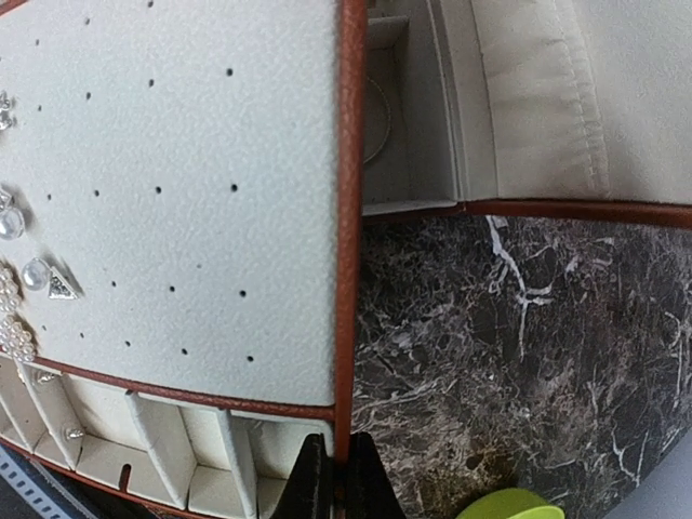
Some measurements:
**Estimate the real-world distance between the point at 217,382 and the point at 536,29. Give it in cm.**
15.9 centimeters.

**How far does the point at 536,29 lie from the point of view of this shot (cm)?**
11.1 centimeters.

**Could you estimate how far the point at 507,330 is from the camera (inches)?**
9.2 inches.

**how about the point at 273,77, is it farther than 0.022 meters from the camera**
Yep.

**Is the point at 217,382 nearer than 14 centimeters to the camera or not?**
Yep.

